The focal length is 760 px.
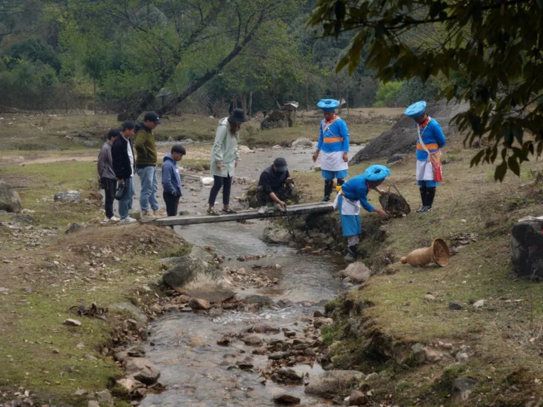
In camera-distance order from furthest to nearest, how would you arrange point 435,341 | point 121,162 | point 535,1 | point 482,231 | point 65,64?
point 65,64 > point 121,162 > point 482,231 > point 435,341 > point 535,1

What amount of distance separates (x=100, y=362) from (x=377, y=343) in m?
2.49

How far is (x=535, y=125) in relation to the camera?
4044 millimetres

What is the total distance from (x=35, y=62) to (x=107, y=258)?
42.1 meters

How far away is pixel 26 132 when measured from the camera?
31.7 metres

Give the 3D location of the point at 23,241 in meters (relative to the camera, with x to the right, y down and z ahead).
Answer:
(-3.62, 0.55, 11.11)

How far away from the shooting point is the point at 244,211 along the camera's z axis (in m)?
13.0

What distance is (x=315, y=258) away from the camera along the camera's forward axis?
475 inches

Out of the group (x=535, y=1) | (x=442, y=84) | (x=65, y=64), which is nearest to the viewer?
(x=535, y=1)

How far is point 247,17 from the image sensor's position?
29.0m

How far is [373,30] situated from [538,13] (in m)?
0.83

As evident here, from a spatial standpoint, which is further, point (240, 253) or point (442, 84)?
point (442, 84)

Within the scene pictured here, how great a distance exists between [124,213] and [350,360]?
250 inches

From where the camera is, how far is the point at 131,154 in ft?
39.4

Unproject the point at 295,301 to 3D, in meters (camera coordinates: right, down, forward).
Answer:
(0.30, 1.23, 9.60)

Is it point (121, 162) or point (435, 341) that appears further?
point (121, 162)

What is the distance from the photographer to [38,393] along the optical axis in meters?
5.96

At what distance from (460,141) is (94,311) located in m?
13.5

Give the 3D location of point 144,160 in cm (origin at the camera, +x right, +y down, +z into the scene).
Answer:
(-206, -71, 1239)

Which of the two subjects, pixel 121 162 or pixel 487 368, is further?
pixel 121 162

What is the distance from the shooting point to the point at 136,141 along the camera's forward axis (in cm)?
1219

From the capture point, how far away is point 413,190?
46.7 ft

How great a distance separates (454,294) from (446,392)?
2191 millimetres
